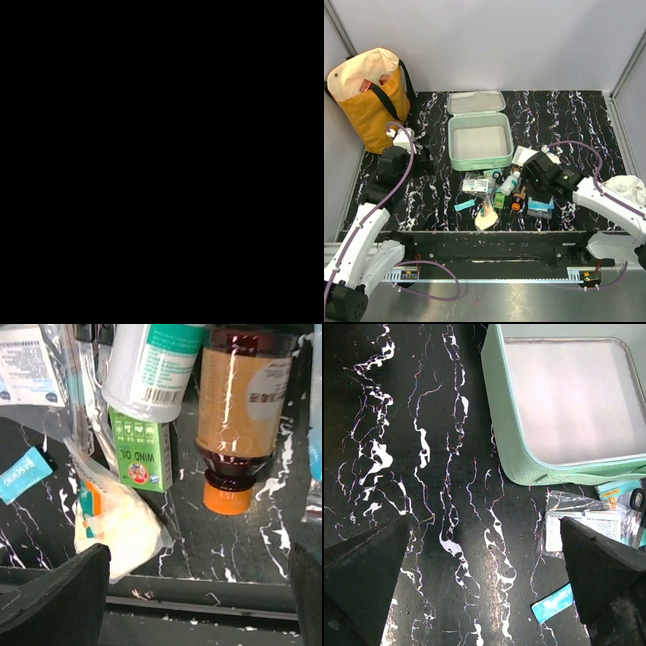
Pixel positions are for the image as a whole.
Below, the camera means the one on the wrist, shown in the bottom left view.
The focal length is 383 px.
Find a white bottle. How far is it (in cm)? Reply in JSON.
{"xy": [157, 342], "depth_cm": 18.1}
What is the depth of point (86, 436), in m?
0.27
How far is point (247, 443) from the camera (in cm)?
18.9
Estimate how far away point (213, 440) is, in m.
0.19
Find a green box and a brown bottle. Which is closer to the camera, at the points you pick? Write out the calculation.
Green box: at (141, 454), depth ≈ 24.7 cm
Brown bottle: at (235, 396), depth ≈ 17.8 cm
Compare the depths: 17.8 < 24.7
Answer: brown bottle
